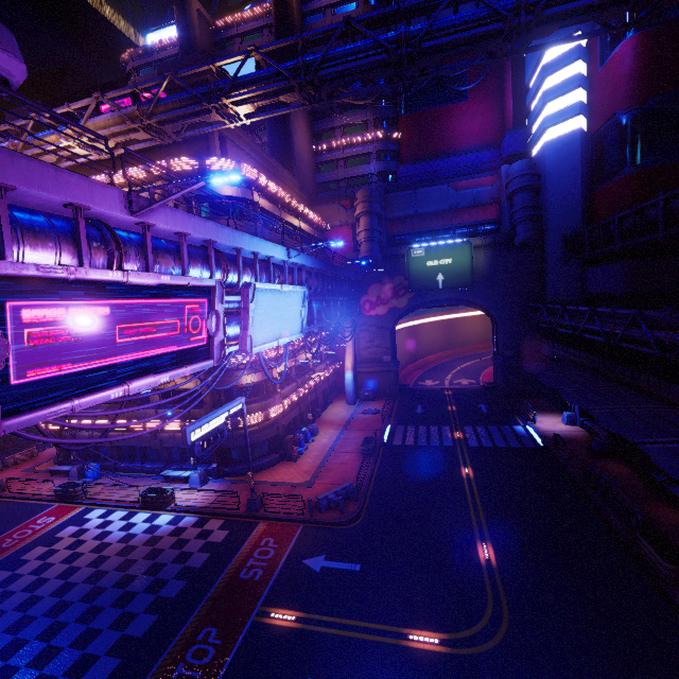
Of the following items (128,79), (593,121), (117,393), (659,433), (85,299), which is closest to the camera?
(85,299)

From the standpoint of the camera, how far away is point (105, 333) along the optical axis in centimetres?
800

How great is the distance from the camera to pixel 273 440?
2764 centimetres

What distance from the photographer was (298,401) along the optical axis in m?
32.9

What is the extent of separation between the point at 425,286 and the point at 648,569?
31.1 meters

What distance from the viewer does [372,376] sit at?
4400 cm

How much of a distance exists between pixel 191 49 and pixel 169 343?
5898 centimetres

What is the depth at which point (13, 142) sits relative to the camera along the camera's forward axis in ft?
71.8

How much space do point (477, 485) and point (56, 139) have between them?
34761 millimetres

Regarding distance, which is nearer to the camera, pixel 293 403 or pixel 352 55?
pixel 352 55

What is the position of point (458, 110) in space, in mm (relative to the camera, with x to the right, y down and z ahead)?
(16743, -32072, 47625)

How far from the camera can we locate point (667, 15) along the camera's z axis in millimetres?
15016

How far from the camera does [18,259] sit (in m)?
6.80

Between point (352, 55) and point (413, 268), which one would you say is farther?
point (413, 268)

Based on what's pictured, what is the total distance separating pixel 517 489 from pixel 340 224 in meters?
35.9

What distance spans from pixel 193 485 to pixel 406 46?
96.6 feet

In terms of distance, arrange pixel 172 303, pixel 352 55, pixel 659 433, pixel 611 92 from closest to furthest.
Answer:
pixel 172 303, pixel 659 433, pixel 352 55, pixel 611 92

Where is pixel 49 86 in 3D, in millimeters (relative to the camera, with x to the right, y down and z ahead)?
(-62980, -54920, 73688)

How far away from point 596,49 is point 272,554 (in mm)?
48082

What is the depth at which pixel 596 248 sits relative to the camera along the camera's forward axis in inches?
1217

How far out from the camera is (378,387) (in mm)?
44000

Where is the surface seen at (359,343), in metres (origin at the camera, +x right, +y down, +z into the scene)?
(2.56, 0.49, 44.34)

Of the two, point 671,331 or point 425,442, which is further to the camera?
point 425,442
